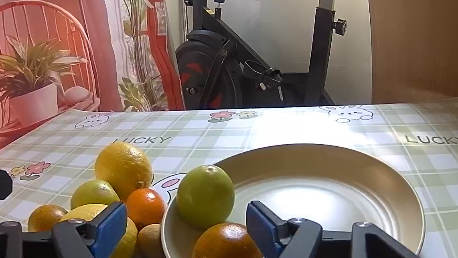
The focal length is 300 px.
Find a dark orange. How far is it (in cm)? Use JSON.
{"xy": [227, 255], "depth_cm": 15.0}
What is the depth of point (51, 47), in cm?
71.2
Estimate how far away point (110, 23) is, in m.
0.873
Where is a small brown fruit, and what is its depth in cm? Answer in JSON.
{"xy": [151, 241], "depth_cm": 19.8}
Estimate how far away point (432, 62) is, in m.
0.388
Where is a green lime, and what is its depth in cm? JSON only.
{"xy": [205, 191], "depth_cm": 20.7}
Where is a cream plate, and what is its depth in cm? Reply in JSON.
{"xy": [367, 189], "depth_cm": 21.0}
